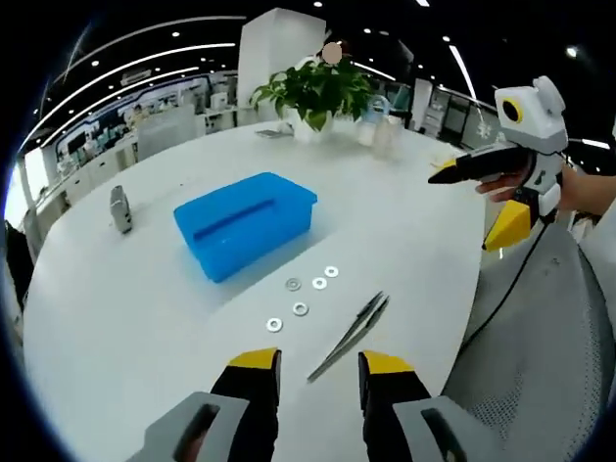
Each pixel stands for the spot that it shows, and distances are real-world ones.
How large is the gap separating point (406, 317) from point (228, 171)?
0.483 m

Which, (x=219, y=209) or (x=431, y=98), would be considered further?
(x=431, y=98)

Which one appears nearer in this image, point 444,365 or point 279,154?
point 444,365

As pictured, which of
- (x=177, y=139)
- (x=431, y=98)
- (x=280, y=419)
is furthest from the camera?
(x=431, y=98)

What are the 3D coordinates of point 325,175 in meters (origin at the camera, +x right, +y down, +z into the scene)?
(0.039, -0.127, 0.458)

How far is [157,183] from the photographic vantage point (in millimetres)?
455

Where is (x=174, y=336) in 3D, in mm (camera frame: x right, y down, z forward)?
(-142, 104, 161)

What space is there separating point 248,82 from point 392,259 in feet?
12.450

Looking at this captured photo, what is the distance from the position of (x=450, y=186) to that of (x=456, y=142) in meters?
6.436

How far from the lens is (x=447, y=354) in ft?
0.486

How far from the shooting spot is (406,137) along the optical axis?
1.026m

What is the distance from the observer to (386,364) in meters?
0.078

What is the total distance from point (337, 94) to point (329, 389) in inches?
26.78

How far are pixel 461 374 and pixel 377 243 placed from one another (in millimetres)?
209

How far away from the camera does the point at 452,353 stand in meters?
0.148

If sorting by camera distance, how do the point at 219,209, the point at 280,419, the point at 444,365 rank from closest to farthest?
the point at 280,419 → the point at 444,365 → the point at 219,209

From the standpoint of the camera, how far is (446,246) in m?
0.283

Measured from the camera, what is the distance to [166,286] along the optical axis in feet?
0.685

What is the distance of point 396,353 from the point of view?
15.7cm

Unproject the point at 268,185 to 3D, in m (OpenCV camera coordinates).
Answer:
(-0.067, -0.078, 0.342)

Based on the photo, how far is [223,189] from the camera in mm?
288

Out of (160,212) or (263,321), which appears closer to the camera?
(263,321)

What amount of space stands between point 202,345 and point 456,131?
7.094 metres
